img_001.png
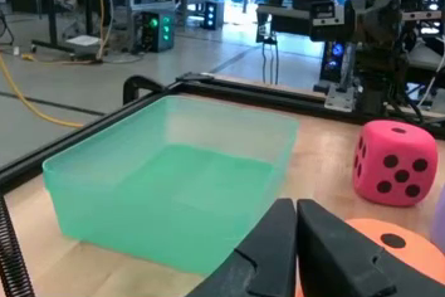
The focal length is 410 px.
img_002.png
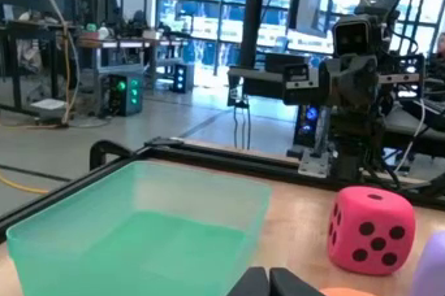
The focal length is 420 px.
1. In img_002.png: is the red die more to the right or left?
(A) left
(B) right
B
